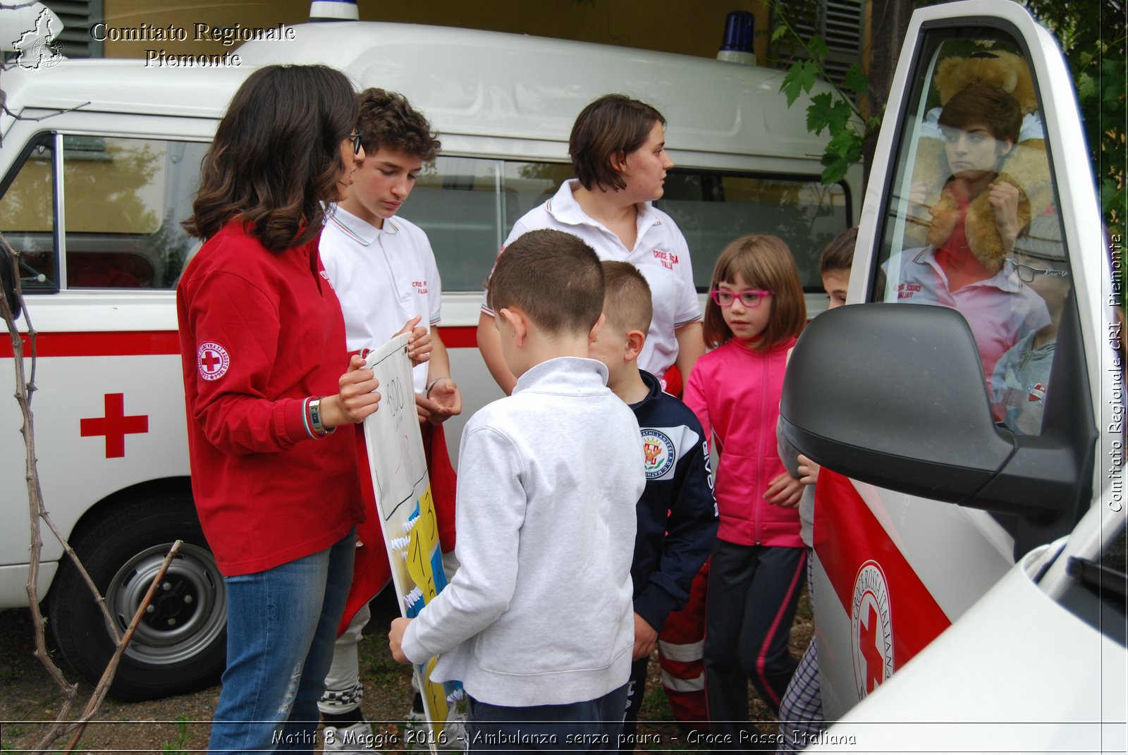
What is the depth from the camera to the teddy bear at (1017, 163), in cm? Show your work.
Opposite edges: (1021, 56), (906, 235)
Physical size across the view ≈ 35.9 cm
Apparent size = √((1021 - 906)² + (235 - 56)²) = 213 px
Focal length ≈ 930 px
Depth = focal length · physical size / apparent size = 930 · 35.9 / 213 = 156.7 cm
